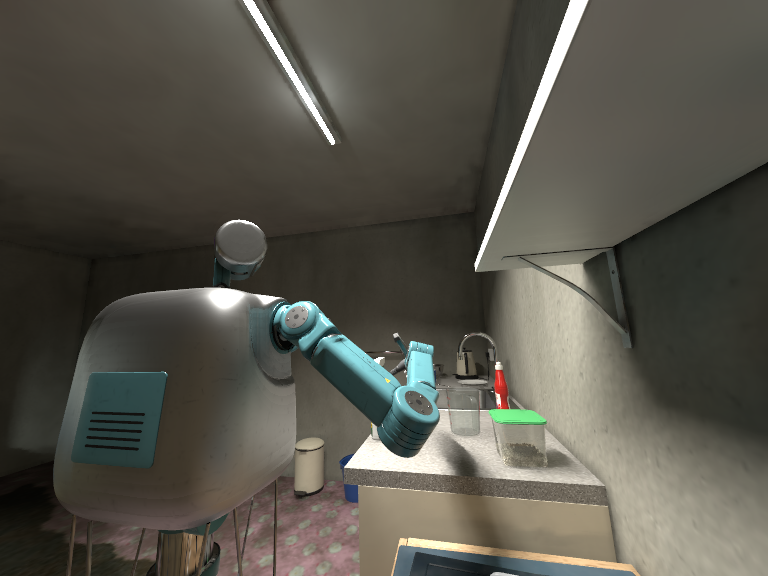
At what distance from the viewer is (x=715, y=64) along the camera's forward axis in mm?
168

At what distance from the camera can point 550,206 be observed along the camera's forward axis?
35.0cm

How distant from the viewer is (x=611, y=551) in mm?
601

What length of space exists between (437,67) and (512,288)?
3.436 feet

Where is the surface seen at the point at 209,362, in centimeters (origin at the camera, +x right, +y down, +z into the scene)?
(-30.1, 12.9, 48.0)

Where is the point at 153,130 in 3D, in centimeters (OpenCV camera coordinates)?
(-124.9, -85.3, 150.6)

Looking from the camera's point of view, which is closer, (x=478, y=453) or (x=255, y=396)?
(x=255, y=396)

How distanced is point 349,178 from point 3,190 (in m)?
2.517

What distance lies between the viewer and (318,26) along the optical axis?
1.034 meters

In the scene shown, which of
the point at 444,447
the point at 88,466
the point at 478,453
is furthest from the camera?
the point at 444,447

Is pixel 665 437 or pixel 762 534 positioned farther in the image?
pixel 665 437

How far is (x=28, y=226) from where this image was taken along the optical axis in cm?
262.4

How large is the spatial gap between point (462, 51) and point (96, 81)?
1585 millimetres

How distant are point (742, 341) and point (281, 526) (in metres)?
2.507

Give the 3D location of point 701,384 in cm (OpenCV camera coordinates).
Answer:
(41.7, 12.7, 36.5)

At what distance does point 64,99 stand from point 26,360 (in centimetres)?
340.9

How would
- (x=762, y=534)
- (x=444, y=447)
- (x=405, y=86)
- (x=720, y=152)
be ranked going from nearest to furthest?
1. (x=720, y=152)
2. (x=762, y=534)
3. (x=444, y=447)
4. (x=405, y=86)

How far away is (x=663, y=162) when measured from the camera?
26.5 centimetres

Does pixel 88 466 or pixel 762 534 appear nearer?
pixel 762 534

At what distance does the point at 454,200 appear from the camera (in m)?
2.402

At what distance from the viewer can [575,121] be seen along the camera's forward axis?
21.0 centimetres

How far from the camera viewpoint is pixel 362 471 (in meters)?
0.742

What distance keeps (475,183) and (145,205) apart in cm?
269.2
